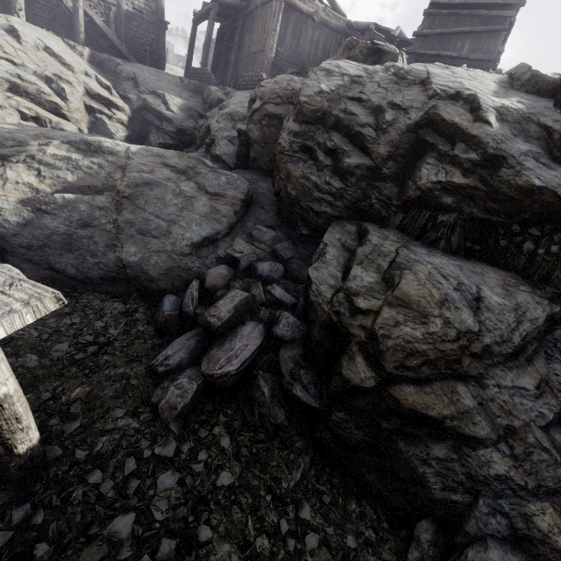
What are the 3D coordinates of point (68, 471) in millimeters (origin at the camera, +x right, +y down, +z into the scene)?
(-2565, 2310, 3398)

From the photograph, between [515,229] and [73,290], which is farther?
[73,290]

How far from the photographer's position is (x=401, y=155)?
5633 mm

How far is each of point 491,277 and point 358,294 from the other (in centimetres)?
231

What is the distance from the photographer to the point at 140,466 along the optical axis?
3627 mm

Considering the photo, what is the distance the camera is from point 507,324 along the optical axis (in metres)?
3.92

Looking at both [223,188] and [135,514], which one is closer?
[135,514]

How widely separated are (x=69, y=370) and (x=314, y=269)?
432cm

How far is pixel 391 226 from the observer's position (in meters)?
5.67

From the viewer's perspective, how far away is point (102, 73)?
14234mm

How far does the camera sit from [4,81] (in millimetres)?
9953

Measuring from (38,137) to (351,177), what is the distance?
7.54m

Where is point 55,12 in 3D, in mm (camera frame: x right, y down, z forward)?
(-12124, -14440, 15125)

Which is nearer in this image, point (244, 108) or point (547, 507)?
point (547, 507)

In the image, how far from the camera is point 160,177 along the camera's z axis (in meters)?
6.90

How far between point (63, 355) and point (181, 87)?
55.0 feet

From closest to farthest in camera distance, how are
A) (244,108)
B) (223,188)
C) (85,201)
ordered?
1. (85,201)
2. (223,188)
3. (244,108)

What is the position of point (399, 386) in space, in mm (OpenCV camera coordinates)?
(1523, 1355, 3598)

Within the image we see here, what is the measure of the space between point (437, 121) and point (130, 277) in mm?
7047

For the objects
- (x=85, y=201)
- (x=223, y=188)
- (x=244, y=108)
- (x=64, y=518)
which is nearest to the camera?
(x=64, y=518)

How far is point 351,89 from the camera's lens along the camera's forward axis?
6520mm

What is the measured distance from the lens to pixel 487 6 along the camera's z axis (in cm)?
1188

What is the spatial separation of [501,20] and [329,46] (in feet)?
32.1
